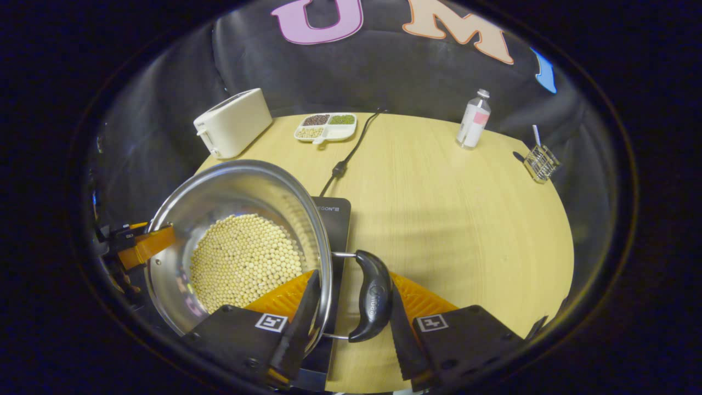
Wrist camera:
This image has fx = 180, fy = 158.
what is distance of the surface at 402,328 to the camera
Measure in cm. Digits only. 6.5
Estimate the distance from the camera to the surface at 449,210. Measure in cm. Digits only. 27.2
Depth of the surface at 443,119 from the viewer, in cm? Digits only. 48.8
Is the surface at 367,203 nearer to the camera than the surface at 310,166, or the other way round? surface at 367,203
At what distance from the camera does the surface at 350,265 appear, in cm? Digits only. 21.8
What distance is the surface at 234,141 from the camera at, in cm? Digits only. 33.6
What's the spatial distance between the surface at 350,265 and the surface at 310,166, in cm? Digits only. 23.3
